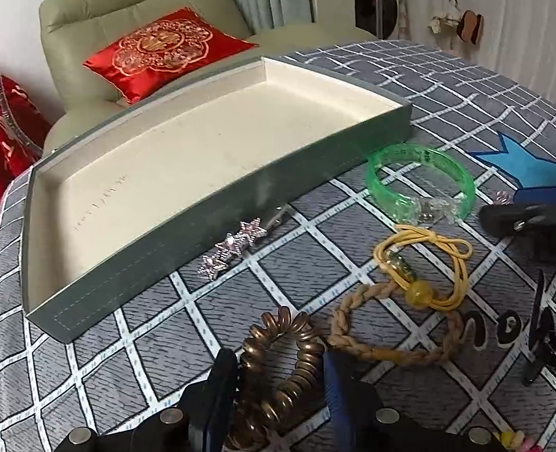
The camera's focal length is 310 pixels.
Distance of the point at x=110, y=361 from the lens? Tell me briefly. -> Somewhere near 13.0 cm.
Estimate how far from the lens the point at x=362, y=345 is. Tell me briefly. -> Close to 12.0 cm.
Please give distance of the point at x=110, y=361 from the point at x=195, y=101. Answer in a sentence. -> I'd say 28.1 cm.
how far away is the point at x=265, y=194 from the camera in this shot
Answer in a sentence. -> The point at x=265, y=194 sits about 17.6 cm away.
Quick one: the point at x=80, y=319 or the point at x=195, y=101, which is farther out from the camera? Answer in a sentence. -> It's the point at x=195, y=101.
